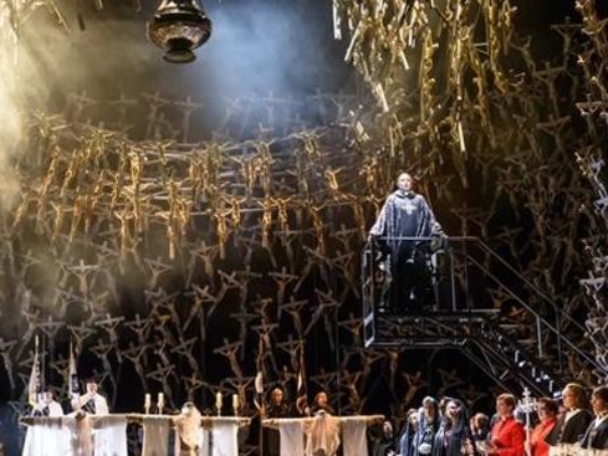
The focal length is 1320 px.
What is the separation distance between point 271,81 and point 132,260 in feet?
12.7

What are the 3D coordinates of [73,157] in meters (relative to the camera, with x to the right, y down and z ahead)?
(-3.63, -1.12, 20.63)

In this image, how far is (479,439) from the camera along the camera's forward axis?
44.5 ft

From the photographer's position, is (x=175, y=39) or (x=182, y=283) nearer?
(x=175, y=39)

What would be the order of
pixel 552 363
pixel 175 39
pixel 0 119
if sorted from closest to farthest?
pixel 175 39 < pixel 552 363 < pixel 0 119

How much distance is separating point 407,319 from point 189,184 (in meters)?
6.84

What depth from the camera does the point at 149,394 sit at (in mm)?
22101

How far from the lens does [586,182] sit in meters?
18.0

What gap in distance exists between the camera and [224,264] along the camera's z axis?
22.6m

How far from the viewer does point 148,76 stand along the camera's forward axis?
21989mm

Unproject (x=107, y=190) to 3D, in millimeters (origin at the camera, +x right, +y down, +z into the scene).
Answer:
(-3195, -603, 21304)

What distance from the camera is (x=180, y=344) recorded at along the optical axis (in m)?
22.1

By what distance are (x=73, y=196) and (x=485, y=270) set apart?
7117mm

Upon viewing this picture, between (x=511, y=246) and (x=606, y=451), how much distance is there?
10222 millimetres

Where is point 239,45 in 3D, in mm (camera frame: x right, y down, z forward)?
(-1057, -2994, 21500)

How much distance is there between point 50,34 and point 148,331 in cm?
524

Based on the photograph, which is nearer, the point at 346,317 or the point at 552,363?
the point at 552,363

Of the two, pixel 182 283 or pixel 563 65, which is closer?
pixel 563 65

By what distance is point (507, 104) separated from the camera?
19485 millimetres

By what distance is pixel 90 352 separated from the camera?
22.0 m

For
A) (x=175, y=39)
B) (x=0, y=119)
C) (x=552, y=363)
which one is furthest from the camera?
(x=0, y=119)

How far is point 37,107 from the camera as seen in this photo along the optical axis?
2095 cm

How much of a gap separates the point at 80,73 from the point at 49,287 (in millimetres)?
3640
